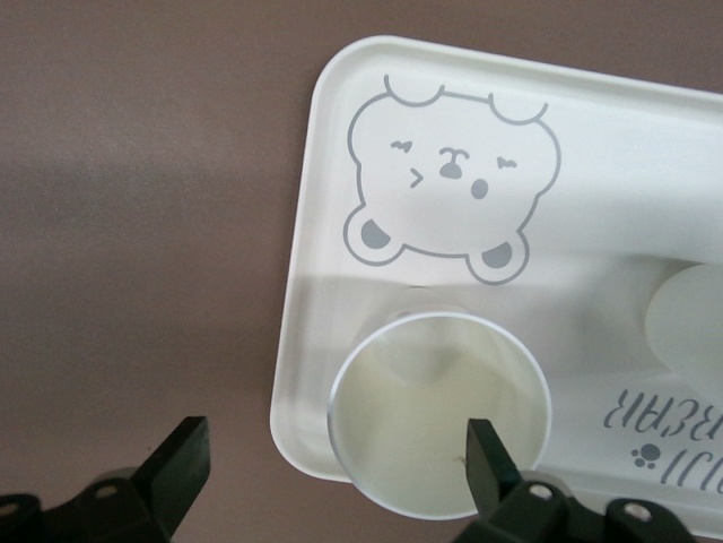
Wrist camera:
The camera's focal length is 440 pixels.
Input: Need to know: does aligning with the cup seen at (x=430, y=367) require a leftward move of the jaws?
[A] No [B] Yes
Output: A
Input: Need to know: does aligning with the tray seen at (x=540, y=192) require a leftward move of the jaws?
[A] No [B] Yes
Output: A
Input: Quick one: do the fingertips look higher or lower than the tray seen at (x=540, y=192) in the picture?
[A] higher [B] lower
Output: B
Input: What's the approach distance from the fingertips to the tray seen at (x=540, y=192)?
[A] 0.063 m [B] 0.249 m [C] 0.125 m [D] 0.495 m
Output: A
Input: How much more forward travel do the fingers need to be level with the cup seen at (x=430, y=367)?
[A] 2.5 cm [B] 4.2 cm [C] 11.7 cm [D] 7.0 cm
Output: D
